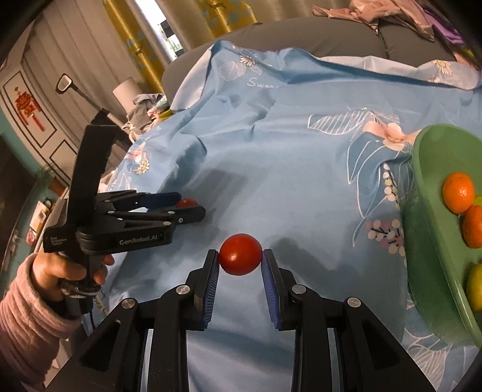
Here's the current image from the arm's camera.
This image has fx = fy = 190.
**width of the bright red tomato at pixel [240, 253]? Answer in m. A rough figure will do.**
0.03 m

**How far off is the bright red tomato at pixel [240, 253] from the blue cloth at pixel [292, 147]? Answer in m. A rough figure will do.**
0.18 m

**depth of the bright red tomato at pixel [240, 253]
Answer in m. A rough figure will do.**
0.11 m

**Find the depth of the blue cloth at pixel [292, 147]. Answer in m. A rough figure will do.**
0.24 m

